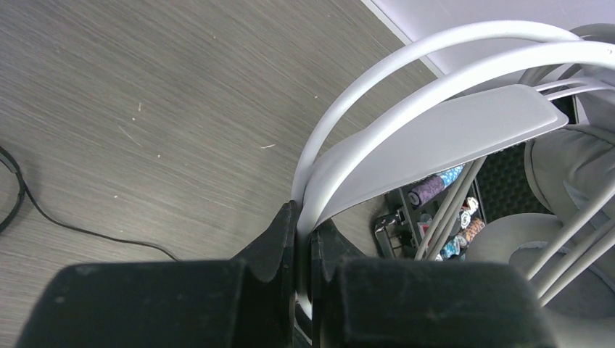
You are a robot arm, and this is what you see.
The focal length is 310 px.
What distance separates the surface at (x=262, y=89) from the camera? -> Approximately 489mm.
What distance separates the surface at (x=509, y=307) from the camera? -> Approximately 31mm.
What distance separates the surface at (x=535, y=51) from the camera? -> Approximately 84mm.
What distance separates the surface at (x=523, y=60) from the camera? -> Approximately 84mm.
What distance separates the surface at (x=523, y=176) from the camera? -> Approximately 678mm.
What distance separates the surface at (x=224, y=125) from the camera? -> Approximately 462mm.
